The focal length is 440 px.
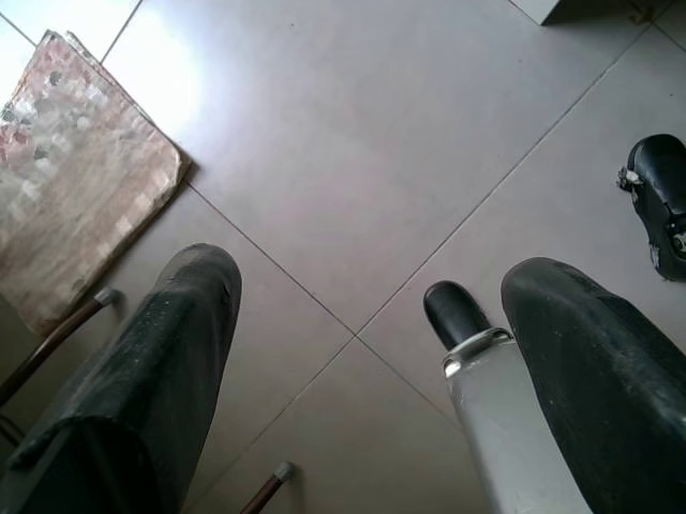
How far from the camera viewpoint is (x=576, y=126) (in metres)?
0.603

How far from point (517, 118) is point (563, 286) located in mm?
600

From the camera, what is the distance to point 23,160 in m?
0.722

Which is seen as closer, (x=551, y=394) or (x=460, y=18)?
(x=551, y=394)

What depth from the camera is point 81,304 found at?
2.449 ft

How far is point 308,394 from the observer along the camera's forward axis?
0.718 m

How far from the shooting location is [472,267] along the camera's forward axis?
651mm

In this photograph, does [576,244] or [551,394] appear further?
[576,244]

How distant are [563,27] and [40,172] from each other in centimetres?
83.3

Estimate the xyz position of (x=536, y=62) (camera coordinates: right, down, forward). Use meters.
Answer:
(0.261, -0.268, 0.598)

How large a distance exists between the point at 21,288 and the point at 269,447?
20.20 inches

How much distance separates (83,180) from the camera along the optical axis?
0.711 meters

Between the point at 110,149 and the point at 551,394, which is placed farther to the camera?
the point at 110,149

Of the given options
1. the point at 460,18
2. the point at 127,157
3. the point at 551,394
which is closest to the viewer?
the point at 551,394

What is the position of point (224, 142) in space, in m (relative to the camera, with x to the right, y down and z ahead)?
(-0.190, -0.176, 0.672)

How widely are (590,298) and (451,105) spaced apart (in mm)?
599

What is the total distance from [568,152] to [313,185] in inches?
14.50

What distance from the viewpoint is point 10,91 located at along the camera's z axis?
28.07 inches

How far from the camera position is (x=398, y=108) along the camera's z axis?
0.630 meters

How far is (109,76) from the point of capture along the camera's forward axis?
2.240 feet

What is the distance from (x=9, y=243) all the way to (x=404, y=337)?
0.694 metres

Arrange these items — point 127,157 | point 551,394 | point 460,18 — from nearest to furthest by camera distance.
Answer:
1. point 551,394
2. point 460,18
3. point 127,157

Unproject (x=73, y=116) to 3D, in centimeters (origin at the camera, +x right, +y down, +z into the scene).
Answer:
(-44.2, -22.7, 69.8)
